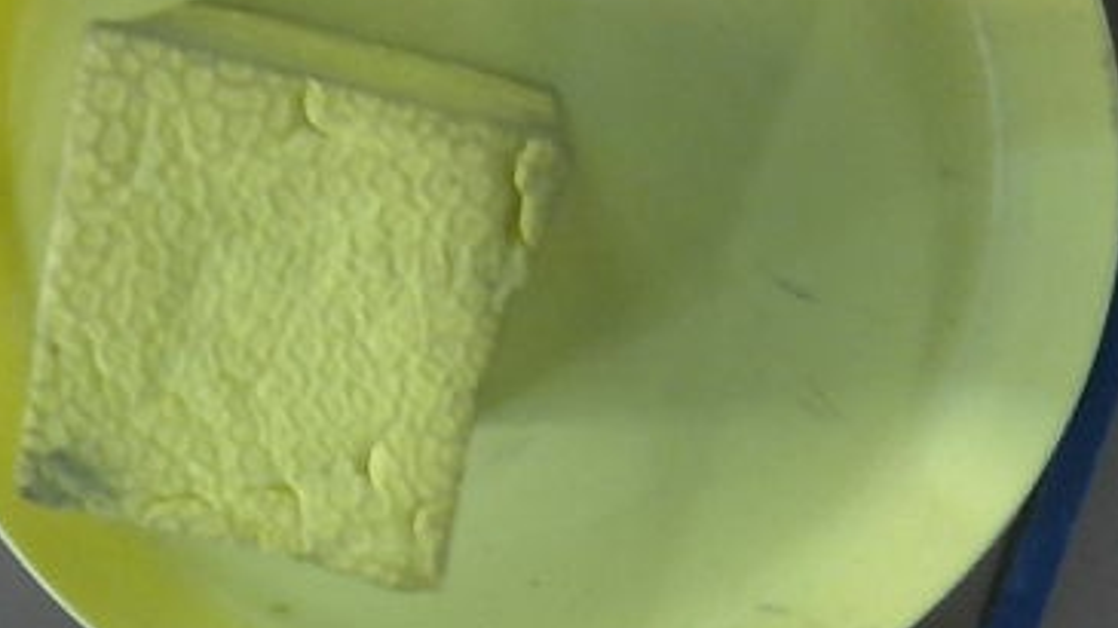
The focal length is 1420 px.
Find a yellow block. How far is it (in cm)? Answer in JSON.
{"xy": [286, 295], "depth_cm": 17.1}
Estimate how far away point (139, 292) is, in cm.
17.2
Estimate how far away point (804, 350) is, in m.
0.232
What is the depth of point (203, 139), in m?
0.167
